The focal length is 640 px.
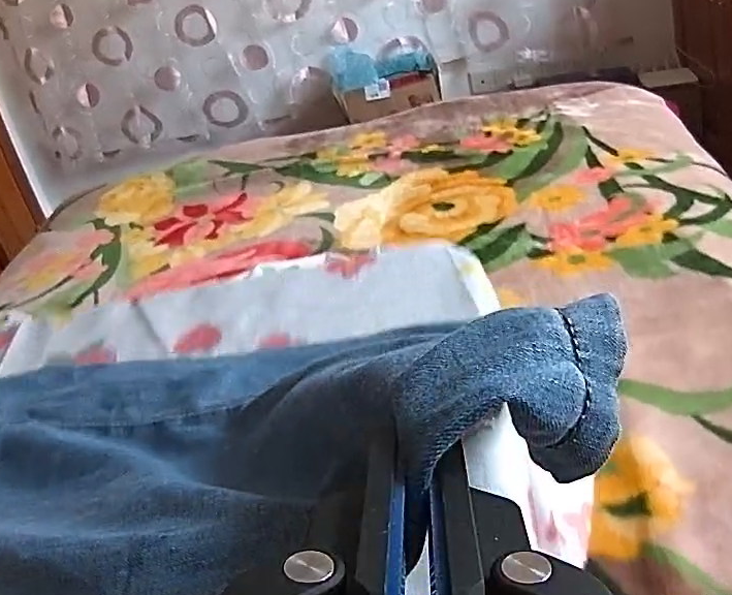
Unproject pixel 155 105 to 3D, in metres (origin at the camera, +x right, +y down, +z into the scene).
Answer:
(-0.762, -0.680, 2.165)

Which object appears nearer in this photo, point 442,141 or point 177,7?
point 442,141

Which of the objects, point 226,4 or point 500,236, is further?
point 226,4

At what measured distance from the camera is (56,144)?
7.439 feet

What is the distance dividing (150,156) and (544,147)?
1.602 metres

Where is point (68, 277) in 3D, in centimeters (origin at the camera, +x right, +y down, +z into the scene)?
(-57.3, -3.7, 115.2)

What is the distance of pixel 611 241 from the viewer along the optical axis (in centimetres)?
85.7

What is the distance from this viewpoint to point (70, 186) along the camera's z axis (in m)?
2.365

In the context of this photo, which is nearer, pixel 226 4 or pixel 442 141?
pixel 442 141

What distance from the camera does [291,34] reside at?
6.606 ft

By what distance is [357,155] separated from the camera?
1.334 meters

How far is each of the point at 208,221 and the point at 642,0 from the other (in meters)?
1.580

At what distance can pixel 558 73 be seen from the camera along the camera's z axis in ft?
6.476

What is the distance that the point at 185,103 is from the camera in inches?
84.83

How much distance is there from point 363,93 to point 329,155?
0.605m

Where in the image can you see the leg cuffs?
(558, 394)

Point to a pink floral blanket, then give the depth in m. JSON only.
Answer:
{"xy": [675, 248], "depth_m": 0.798}

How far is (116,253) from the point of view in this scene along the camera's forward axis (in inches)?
47.17

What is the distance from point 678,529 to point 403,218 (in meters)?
0.704
